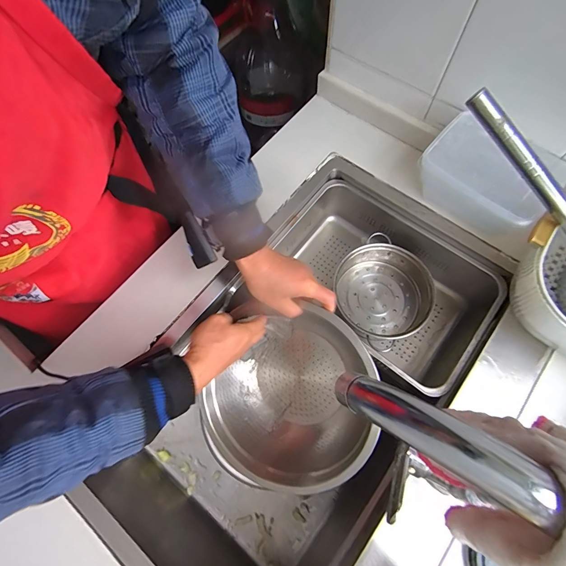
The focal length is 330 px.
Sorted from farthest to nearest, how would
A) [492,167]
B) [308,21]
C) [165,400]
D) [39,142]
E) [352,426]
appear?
1. [308,21]
2. [352,426]
3. [492,167]
4. [165,400]
5. [39,142]

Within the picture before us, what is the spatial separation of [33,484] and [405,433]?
0.284 metres

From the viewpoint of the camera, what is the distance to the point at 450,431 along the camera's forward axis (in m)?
0.145

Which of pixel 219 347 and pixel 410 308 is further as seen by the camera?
pixel 410 308

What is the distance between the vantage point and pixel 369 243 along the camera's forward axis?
0.603 metres

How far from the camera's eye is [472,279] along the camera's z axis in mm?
551

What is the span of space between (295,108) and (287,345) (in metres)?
0.849

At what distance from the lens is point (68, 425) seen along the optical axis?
0.276 m

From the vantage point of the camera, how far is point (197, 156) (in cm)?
34.1

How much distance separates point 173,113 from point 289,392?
45.5 cm

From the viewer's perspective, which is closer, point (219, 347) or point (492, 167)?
point (219, 347)

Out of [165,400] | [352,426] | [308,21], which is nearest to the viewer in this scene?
[165,400]

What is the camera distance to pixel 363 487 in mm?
815

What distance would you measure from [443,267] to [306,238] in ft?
0.844

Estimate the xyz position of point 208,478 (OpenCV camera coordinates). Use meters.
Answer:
(-0.136, 0.359, 0.601)

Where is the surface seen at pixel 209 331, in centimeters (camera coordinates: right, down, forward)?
(-9.3, 6.1, 41.1)

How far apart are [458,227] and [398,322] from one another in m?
0.192

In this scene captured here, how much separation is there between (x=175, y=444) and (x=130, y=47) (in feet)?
2.042

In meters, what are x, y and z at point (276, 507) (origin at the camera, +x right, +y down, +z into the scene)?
(-0.012, 0.401, 0.587)

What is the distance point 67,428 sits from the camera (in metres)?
0.275

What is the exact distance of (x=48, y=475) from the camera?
0.262 metres

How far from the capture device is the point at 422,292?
59.5 centimetres

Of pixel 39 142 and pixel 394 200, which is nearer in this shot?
pixel 39 142
